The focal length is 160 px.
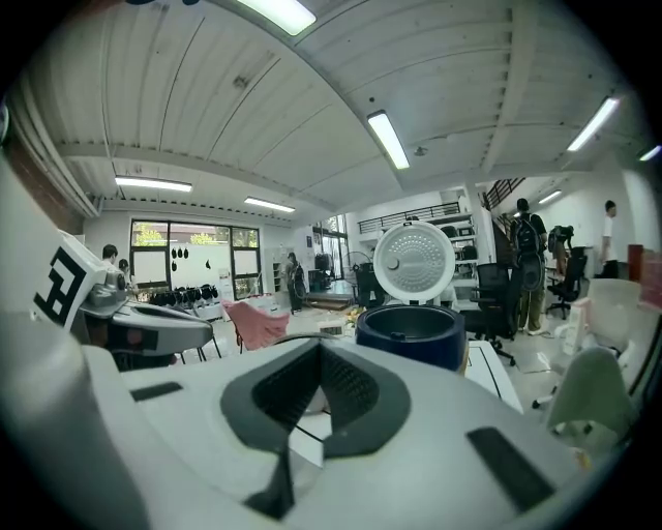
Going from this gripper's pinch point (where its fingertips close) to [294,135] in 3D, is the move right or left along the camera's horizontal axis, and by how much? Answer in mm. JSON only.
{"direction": "left", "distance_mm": 332}

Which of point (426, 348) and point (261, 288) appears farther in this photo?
point (261, 288)

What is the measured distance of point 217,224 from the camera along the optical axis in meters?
3.652

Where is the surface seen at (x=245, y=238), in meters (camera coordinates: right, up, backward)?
(-2.212, 0.757, -4.308)

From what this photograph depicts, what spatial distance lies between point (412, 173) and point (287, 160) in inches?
95.17

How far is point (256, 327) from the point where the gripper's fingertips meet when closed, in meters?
1.756

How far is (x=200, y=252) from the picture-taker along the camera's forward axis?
3365 millimetres

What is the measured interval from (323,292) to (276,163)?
3988mm

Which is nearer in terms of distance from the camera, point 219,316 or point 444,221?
point 444,221

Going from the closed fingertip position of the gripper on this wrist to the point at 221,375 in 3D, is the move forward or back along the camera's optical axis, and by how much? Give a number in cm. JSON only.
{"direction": "back", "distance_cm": 5.1}

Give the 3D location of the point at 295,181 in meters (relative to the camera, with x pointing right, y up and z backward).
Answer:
(-0.505, 1.628, -2.847)

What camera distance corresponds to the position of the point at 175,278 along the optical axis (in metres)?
2.872

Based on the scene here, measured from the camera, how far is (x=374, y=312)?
45.7 centimetres

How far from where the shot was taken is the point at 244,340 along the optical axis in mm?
1611

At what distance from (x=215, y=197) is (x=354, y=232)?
14.382 ft

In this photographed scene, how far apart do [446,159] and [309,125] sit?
2.455 m

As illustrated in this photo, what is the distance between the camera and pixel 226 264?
383.8cm

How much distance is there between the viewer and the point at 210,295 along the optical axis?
10.012 ft

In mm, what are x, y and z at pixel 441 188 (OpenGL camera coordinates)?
(2572, 1617, -2672)

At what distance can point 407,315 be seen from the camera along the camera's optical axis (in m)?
0.448

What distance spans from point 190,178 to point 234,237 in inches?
86.40

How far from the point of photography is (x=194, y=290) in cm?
280.2

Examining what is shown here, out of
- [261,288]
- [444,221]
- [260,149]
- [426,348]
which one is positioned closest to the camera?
[426,348]

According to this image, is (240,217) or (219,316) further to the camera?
(240,217)

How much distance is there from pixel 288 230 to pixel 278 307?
2683mm

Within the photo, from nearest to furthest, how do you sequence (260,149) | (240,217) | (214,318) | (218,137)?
1. (218,137)
2. (260,149)
3. (214,318)
4. (240,217)

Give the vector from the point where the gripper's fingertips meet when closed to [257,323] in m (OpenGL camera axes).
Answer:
(-0.693, -0.595, -1.478)
